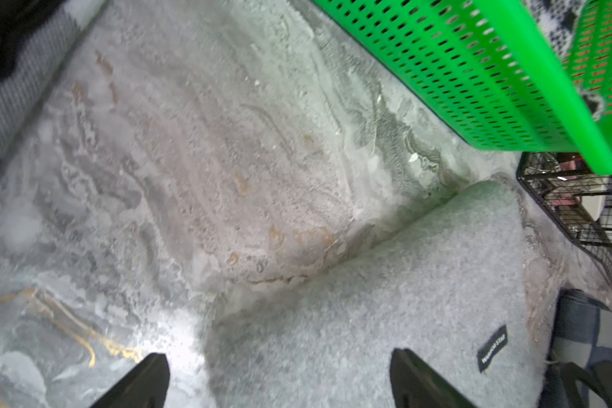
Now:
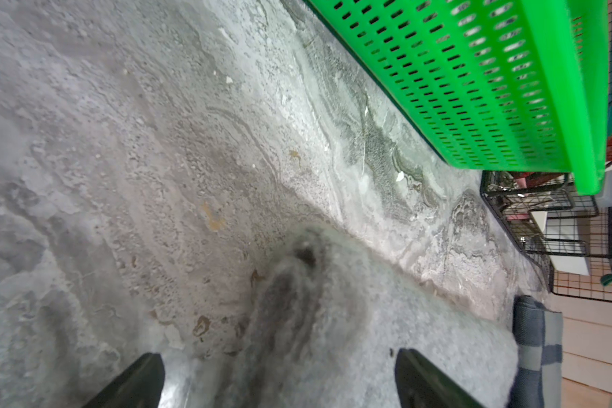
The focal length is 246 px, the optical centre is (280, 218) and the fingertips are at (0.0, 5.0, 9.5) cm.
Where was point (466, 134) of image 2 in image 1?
[479, 116]
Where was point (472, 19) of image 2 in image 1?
[456, 19]
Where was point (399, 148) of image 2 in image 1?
[414, 131]
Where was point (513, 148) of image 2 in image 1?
[527, 128]
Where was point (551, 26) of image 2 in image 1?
[513, 23]
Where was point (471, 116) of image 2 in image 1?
[478, 100]
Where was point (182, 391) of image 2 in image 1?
[219, 299]
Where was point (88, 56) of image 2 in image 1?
[166, 76]
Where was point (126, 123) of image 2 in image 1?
[187, 118]
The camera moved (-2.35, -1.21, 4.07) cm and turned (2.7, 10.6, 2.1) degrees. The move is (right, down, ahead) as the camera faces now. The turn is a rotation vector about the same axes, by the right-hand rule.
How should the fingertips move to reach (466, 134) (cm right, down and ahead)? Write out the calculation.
Same point in image 1: (479, 116)
Lens distortion: small
Without the rotation = (479, 116) rotated by (-2.7, -10.6, -2.1) degrees = (407, 135)
Shift in x = 407 - 466 = -59 px
Pixels from centre = 407 - 280 = 127 px
Depth = (focal length * move right - pixels from centre * move ahead) / shift = (246 * (-2.35) - 127 * 4.07) / (-59) = (-578.1 - 516.89) / (-59) = -1094.99 / (-59) = 18.6 cm
Right of the camera ~ 14.1 cm
Down from the camera ~ -6.0 cm
Offset = (right, down, depth) - fingertips = (14.1, -6.0, 18.6) - (0.0, 5.0, 9.5) = (14.1, -11.0, 9.1) cm
Would the fingertips close on that exact spot? no
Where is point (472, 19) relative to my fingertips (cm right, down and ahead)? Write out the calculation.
Same point in image 1: (456, 19)
Lens distortion: small
Without the rotation = (456, 19) rotated by (-2.7, -10.6, -2.1) degrees = (384, 51)
Shift in x = 384 - 472 = -88 px
Pixels from centre = 384 - 280 = 104 px
Depth = (focal length * move right - pixels from centre * move ahead) / shift = (246 * (-2.35) - 104 * 4.07) / (-88) = (-578.1 - 423.28) / (-88) = -1001.38 / (-88) = 11.4 cm
Right of the camera ~ 8.9 cm
Down from the camera ~ -8.7 cm
Offset = (right, down, depth) - fingertips = (8.9, -8.7, 11.4) - (0.0, 5.0, 9.5) = (8.9, -13.7, 1.9) cm
Would the fingertips close on that exact spot? no
